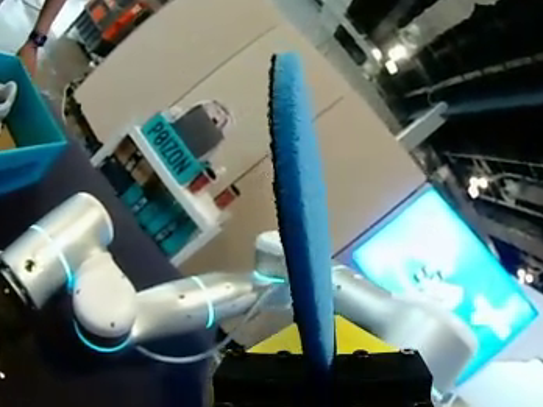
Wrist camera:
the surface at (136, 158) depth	69 inches
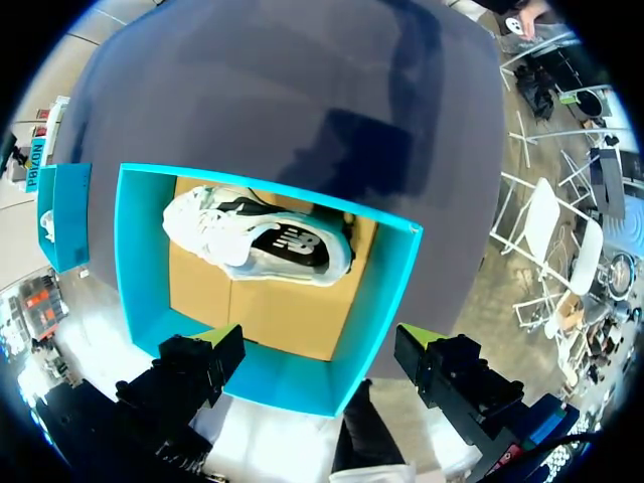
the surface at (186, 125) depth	11 inches
